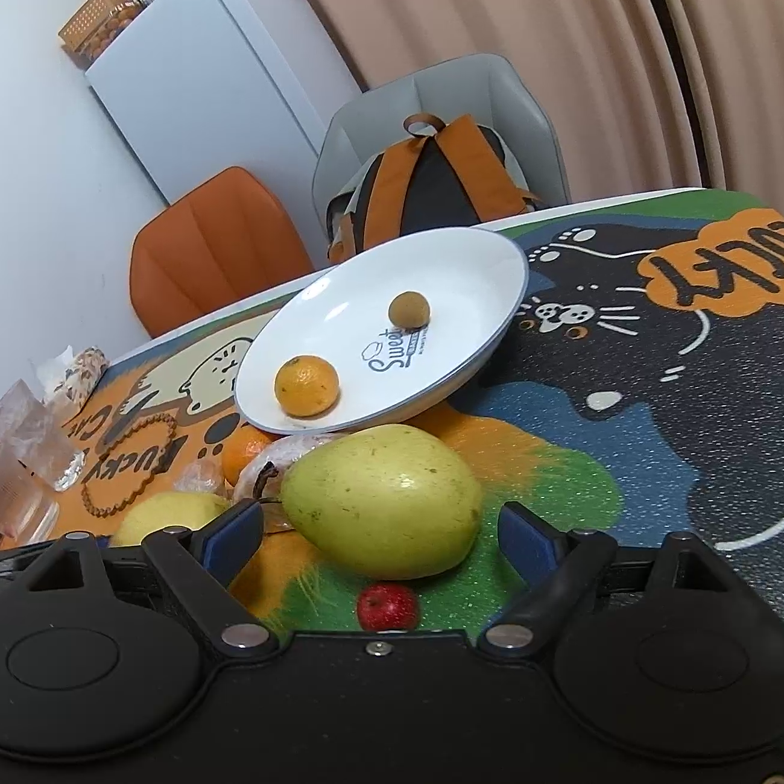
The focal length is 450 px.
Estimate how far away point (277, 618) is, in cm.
19.4
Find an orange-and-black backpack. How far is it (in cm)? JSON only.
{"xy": [457, 175], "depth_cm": 59.5}
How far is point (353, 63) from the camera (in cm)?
112.6
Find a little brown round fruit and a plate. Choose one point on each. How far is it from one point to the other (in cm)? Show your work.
Little brown round fruit: at (410, 309), depth ~ 29.5 cm
Plate: at (471, 273), depth ~ 29.7 cm
Offset in the image plane ~ 5.0 cm
Depth offset = 29.7 - 29.5 = 0.2 cm
Distance = sqrt(offset in the image plane**2 + depth offset**2) = sqrt(5.0**2 + 0.2**2) = 5.0 cm
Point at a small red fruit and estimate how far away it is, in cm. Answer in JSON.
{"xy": [387, 605], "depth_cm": 15.5}
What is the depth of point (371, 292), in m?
0.35
